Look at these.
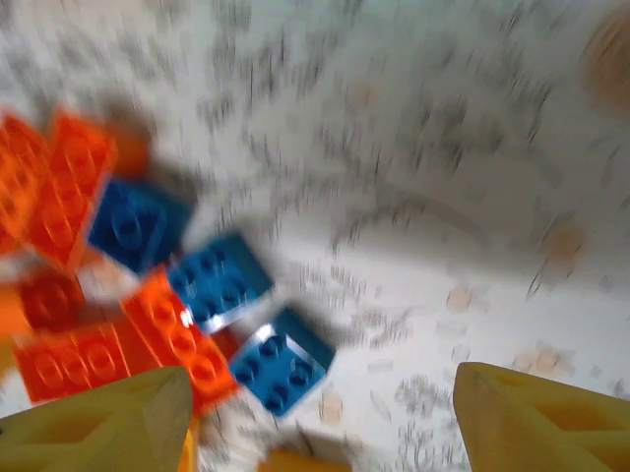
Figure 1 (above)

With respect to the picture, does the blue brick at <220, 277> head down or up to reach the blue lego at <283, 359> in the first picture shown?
down
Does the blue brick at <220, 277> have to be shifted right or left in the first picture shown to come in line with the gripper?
right
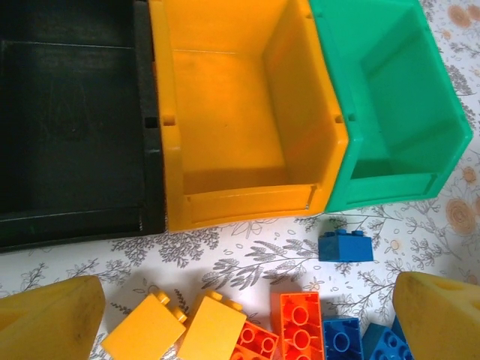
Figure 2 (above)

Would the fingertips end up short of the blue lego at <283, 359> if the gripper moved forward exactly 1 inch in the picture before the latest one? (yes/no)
yes
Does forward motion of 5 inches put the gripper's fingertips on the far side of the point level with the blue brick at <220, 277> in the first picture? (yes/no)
yes
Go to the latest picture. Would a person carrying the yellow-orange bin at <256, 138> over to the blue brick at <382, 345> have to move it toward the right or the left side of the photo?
right
